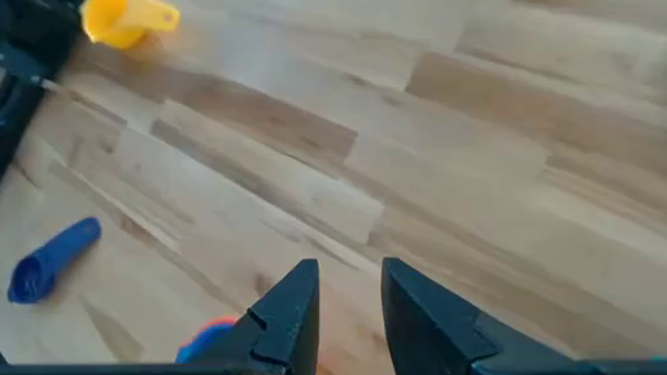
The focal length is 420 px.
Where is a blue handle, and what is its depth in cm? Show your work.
Location: (39, 267)
Opposite edges: (11, 300), (93, 218)
Apparent size = √((93 − 11)² + (300 − 218)²) = 116 px
Actual size ≈ 13.4 cm
Depth = focal length × actual size ÷ apparent size = 420 × 13.4 ÷ 116 = 48.5 cm
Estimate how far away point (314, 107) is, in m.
0.38
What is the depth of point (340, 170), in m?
0.35
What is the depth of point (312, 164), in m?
0.37
